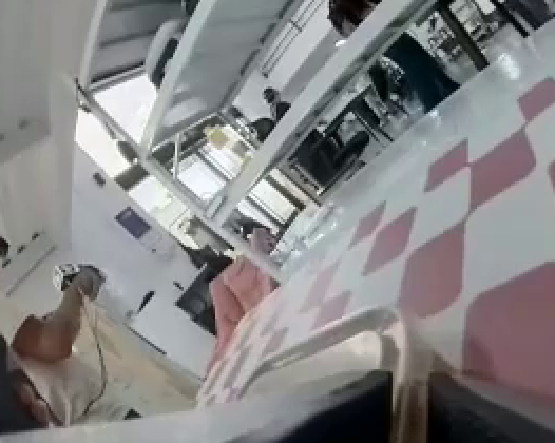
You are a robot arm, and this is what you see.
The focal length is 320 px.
The camera's distance to the surface at (x=180, y=302) comes out to 4.2 m.
The camera's distance to the surface at (x=171, y=17) comes out to 1.5 m.
The camera's distance to the surface at (x=237, y=220) comes out to 5.5 m.
The camera's distance to the surface at (x=477, y=218) comes out to 0.2 m.
The camera's distance to the surface at (x=391, y=224) comes out to 0.4 m.
The camera's distance to the surface at (x=224, y=207) comes out to 1.4 m.
Between the surface at (x=469, y=325) and the surface at (x=180, y=302), the distance is 4.4 m.
